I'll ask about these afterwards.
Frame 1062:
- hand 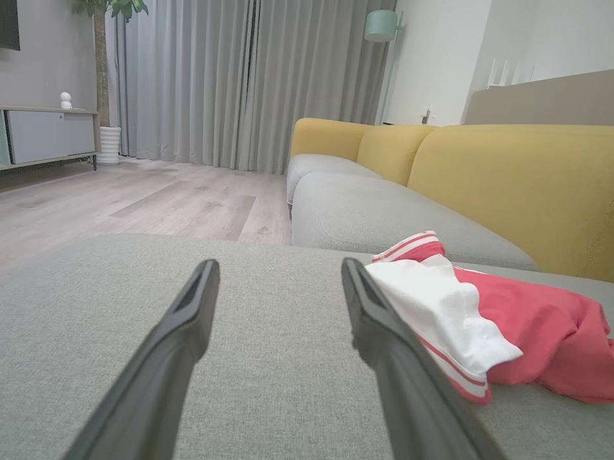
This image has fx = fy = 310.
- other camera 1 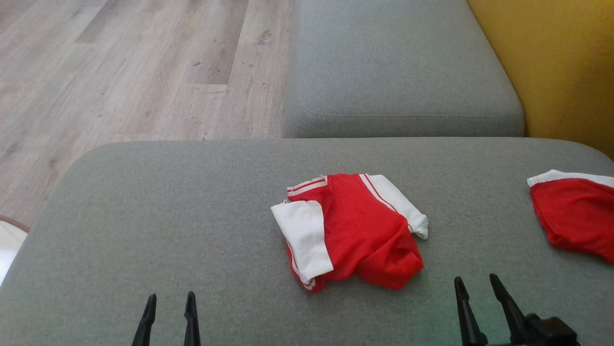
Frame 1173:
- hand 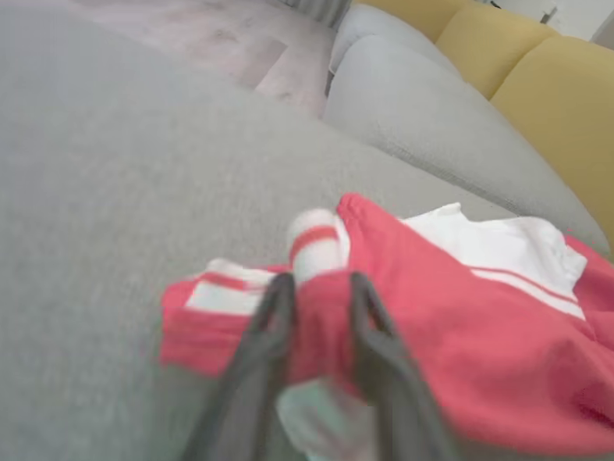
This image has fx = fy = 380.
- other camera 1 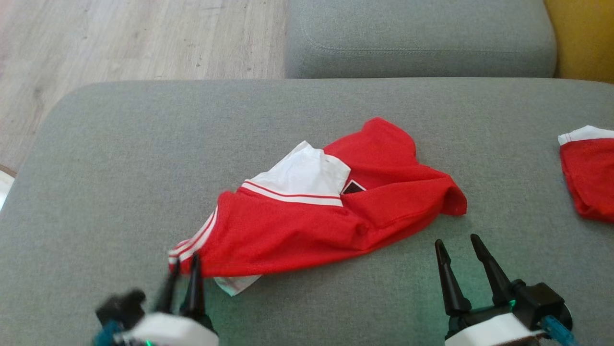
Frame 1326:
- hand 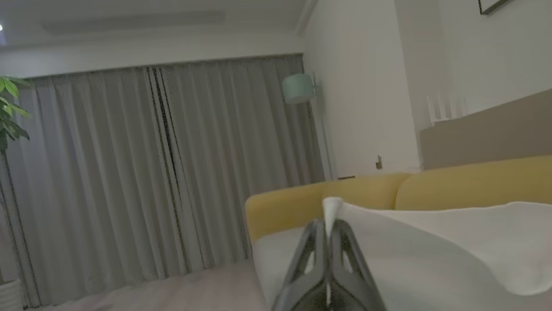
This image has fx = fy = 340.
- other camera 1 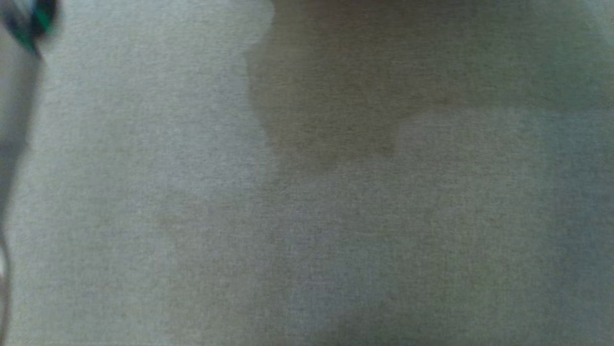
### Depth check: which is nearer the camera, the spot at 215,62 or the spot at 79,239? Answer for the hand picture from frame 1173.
Looking at the spot at 215,62 and the spot at 79,239, what sits nearer the lens is the spot at 79,239.

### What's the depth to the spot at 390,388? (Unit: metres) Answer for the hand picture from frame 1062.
Judging by eye, the spot at 390,388 is 0.07 m from the camera.

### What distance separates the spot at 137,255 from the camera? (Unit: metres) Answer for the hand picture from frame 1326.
The spot at 137,255 sits 3.29 m from the camera.

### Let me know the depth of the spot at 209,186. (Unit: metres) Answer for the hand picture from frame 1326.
The camera sees the spot at 209,186 at a depth of 3.44 m.

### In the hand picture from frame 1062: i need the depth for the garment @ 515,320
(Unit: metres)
Along the camera's viewing axis, the garment @ 515,320 is 0.28 m out.

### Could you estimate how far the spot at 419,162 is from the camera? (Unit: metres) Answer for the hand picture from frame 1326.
From the lens, the spot at 419,162 is about 1.75 m away.

